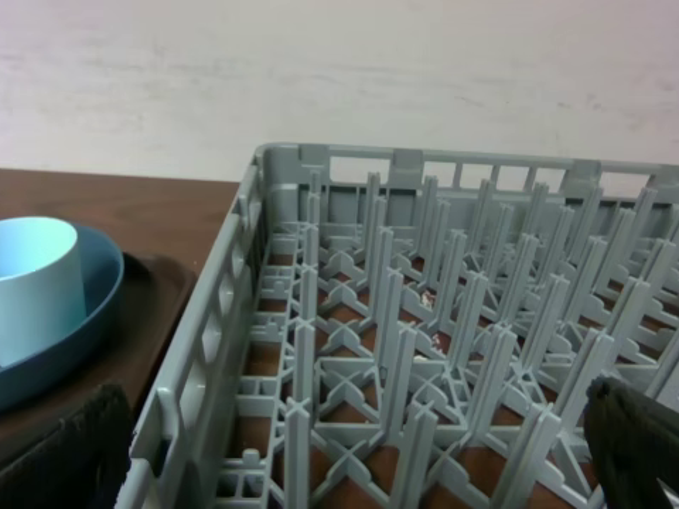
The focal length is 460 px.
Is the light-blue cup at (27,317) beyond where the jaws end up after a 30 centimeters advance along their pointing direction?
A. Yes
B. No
B. No
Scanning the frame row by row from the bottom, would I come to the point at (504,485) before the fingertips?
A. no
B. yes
B. yes
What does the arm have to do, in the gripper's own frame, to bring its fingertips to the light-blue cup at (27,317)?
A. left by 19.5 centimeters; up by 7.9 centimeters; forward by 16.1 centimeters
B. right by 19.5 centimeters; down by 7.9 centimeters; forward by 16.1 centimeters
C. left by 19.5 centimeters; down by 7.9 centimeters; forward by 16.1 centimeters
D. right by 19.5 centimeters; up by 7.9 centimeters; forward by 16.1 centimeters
C. left by 19.5 centimeters; down by 7.9 centimeters; forward by 16.1 centimeters
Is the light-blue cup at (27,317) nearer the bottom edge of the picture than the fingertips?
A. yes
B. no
B. no
